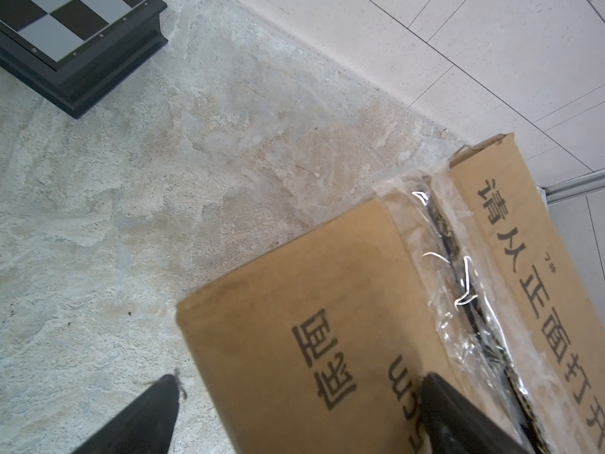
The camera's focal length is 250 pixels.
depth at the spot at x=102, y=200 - 21.4 centimetres
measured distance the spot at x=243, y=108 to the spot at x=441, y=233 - 26.4 centimetres
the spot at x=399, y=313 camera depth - 9.0 centimetres
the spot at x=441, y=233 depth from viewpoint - 11.0 centimetres
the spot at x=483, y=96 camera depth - 44.4 centimetres
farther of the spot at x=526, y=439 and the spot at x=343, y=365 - the spot at x=526, y=439
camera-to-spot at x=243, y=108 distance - 30.0 centimetres
